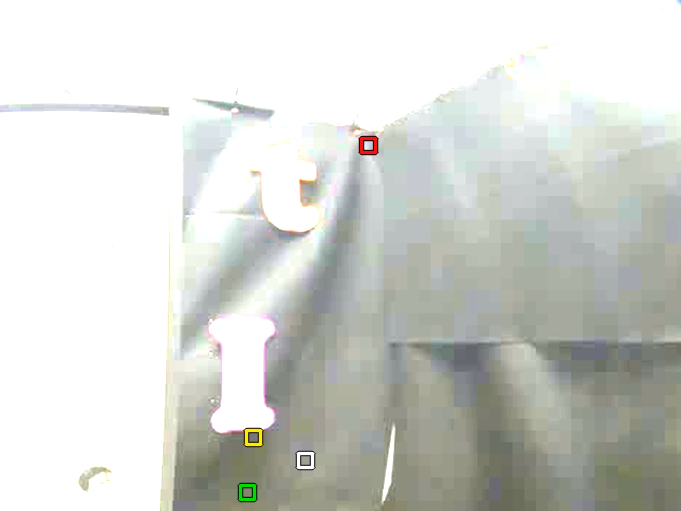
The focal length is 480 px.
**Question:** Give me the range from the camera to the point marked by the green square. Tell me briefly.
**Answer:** About 1.08m from the camera.

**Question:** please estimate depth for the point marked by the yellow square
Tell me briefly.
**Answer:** Close to 1.12m.

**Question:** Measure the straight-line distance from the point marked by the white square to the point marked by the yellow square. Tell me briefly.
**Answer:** About 0.17m.

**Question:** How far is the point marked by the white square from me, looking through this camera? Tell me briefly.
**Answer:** It's roughly 1.17m from the lens.

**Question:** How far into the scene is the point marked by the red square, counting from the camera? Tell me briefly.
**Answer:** Maybe 1.49m.

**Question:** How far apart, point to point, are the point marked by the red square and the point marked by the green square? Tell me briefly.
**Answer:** I'd say 1.20m.

